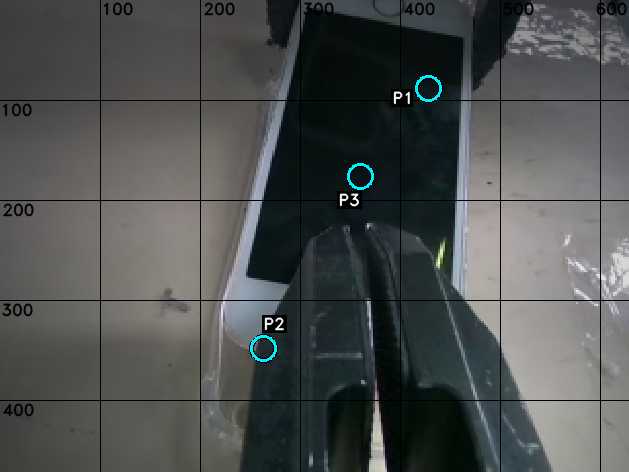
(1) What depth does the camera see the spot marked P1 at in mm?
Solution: About 130 mm.
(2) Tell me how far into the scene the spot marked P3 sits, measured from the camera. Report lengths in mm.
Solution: About 118 mm.
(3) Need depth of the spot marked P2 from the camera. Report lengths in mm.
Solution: About 67 mm.
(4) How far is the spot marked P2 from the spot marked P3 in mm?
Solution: About 63 mm.
